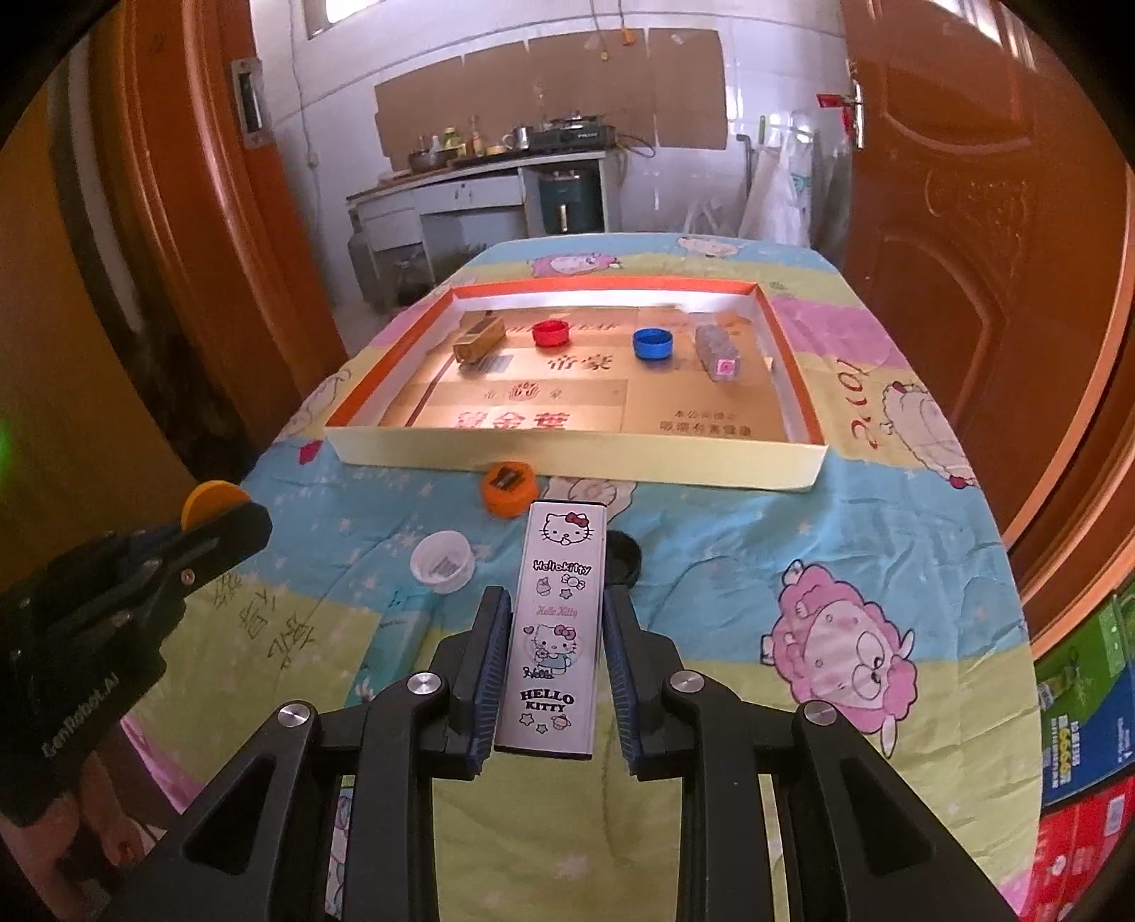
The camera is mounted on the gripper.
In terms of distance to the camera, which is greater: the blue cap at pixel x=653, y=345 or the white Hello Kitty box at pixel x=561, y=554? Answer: blue cap
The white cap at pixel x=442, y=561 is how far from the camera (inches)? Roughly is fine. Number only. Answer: 8
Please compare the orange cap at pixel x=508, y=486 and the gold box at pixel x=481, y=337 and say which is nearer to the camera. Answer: orange cap
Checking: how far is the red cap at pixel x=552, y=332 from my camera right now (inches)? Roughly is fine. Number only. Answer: 13
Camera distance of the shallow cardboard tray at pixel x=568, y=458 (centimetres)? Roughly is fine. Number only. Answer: 23
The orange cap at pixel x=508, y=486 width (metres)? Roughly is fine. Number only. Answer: 0.03
